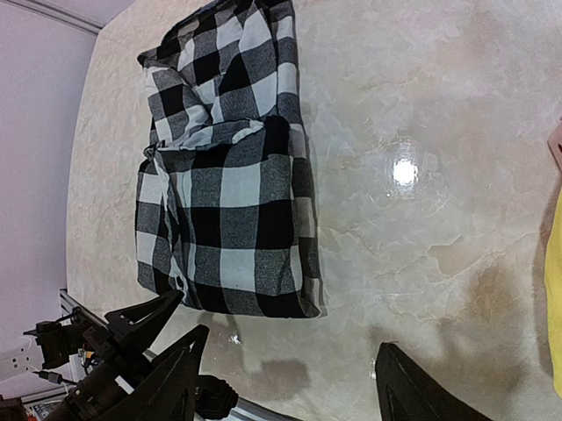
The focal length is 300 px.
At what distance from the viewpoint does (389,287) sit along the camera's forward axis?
0.23 m

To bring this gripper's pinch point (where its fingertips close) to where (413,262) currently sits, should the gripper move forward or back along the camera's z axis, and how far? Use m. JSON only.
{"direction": "forward", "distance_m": 0.134}

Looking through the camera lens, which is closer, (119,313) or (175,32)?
(119,313)

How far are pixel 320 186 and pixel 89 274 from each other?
51.9 cm

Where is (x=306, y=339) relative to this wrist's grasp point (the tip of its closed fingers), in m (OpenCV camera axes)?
(0.022, 0.074, 0.178)

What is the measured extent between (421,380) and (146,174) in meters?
0.39

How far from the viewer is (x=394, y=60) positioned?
0.785 feet

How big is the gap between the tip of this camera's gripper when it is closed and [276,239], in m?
0.15

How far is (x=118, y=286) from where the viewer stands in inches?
17.67

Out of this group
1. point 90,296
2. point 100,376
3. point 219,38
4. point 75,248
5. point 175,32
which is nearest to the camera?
point 100,376

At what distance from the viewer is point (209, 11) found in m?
0.34

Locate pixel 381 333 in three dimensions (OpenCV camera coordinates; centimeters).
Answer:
(8.6, 10.8, 23.5)

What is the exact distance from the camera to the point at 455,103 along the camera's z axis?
0.695ft

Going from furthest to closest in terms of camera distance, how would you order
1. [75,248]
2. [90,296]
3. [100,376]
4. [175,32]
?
[75,248] > [90,296] > [175,32] > [100,376]

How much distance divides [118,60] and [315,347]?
637 mm

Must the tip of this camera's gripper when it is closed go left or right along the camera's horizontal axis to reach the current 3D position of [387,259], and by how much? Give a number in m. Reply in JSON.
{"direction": "right", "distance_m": 0.087}

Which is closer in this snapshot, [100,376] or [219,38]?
[100,376]

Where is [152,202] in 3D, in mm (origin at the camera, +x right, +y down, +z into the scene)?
(-168, -9, 362)

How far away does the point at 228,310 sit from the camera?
27.6cm

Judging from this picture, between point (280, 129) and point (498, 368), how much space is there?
280 mm

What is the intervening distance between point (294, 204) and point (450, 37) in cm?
21.3

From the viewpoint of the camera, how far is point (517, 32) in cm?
17.7

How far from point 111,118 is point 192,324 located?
16.17 inches

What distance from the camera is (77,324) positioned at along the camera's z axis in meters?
0.48

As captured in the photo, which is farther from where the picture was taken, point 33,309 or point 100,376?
point 33,309

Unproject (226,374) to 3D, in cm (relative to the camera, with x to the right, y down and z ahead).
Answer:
(-6.8, 19.9, 32.0)

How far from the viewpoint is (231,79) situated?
302mm
